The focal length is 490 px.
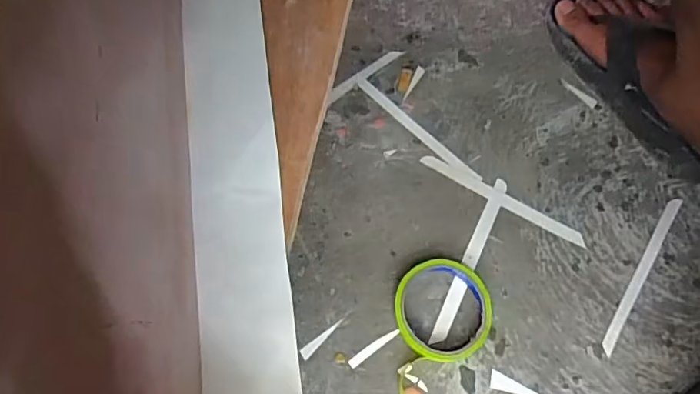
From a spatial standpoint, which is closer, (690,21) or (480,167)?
(690,21)

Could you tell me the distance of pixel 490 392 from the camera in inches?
17.63

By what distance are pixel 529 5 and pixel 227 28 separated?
0.449 m

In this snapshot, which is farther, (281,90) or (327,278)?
(327,278)

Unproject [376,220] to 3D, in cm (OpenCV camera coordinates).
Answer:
(2.7, 2.4, 50.7)

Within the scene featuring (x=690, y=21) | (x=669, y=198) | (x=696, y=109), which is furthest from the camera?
(x=669, y=198)

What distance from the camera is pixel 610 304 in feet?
1.562

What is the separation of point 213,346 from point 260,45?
0.561 ft

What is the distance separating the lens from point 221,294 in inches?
9.27

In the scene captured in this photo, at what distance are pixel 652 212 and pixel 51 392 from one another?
0.542m

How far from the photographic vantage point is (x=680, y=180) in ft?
1.692

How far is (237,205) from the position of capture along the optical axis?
10.02 inches

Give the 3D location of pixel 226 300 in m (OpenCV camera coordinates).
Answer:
(-0.059, 0.049, 0.235)

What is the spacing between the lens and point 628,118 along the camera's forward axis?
52.4 centimetres

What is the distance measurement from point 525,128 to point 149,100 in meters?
0.432

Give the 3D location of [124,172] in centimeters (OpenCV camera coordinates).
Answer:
(-8.8, -0.9, 19.2)

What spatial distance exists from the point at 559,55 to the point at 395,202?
0.883 ft

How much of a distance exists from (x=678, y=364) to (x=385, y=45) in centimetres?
44.5

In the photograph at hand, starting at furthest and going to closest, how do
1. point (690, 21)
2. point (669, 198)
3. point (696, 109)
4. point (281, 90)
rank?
point (669, 198) → point (696, 109) → point (690, 21) → point (281, 90)

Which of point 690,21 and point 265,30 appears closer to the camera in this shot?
point 265,30

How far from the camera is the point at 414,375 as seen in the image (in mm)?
453

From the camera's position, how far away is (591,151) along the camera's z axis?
1.746 feet

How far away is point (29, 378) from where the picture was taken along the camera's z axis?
13.6cm
